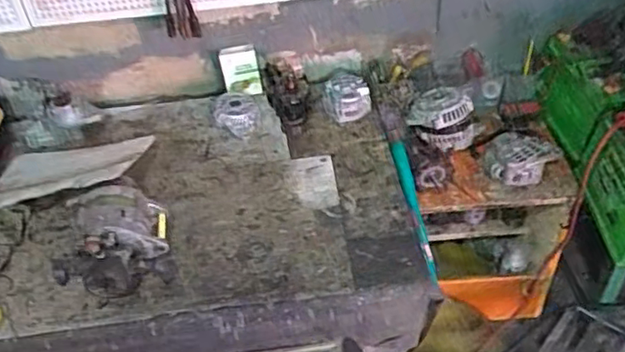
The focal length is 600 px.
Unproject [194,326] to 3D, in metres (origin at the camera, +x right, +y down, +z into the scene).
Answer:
(-0.222, 0.282, 1.128)

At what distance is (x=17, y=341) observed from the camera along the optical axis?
1.113 meters

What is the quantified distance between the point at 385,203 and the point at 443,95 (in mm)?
354

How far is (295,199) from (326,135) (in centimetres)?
21.9

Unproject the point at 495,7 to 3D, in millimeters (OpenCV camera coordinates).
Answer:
(496, -457, 1633)

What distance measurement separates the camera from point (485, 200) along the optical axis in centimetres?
143.0

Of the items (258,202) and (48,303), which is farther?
(258,202)

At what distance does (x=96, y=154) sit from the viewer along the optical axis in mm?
1452

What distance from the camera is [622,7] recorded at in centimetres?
156.0

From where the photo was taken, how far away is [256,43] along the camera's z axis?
1.632 meters

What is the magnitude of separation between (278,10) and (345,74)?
0.251 meters

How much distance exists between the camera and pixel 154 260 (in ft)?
3.806

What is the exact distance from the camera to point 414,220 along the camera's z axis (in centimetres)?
133.0

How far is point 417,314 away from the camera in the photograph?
117.7 cm

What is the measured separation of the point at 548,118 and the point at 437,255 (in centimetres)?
52.7

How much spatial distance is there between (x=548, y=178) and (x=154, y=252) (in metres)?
0.915

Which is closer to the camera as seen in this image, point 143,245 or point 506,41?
point 143,245

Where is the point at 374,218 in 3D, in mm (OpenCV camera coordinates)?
(134, 90, 1292)

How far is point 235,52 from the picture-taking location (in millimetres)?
1609

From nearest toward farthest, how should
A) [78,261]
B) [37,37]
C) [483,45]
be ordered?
[78,261] < [37,37] < [483,45]

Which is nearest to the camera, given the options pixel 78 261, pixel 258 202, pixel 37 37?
pixel 78 261

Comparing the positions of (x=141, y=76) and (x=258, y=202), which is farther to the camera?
(x=141, y=76)

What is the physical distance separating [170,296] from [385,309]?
16.16 inches
